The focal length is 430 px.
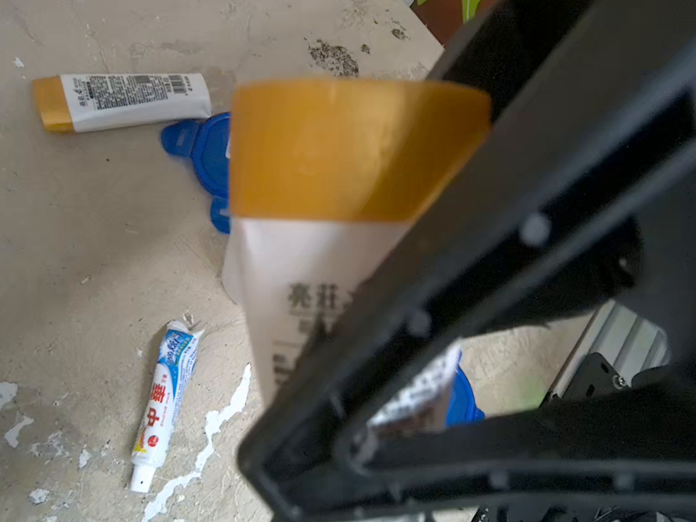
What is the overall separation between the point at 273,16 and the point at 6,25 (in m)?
0.227

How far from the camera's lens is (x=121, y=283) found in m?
0.299

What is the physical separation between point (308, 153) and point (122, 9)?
424mm

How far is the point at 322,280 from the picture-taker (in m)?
0.063

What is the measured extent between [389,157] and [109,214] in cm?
31.1

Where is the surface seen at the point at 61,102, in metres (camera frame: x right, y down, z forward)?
(-0.201, -0.104, 0.309)

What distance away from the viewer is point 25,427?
25.0 centimetres

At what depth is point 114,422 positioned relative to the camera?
0.266 m

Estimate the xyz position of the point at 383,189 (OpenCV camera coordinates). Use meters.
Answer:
(0.005, -0.009, 0.061)

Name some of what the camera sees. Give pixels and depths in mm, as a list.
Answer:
- toothpaste tube (167, 403): 266 mm

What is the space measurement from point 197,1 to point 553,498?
1.577ft

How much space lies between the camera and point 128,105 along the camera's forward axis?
1.076ft

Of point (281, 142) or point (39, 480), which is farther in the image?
point (39, 480)

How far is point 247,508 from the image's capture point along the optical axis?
0.901 feet

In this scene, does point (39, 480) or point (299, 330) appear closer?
point (299, 330)

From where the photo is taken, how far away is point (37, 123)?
1.054ft

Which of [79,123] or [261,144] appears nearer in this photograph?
[261,144]

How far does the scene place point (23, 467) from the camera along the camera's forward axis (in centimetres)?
24.2
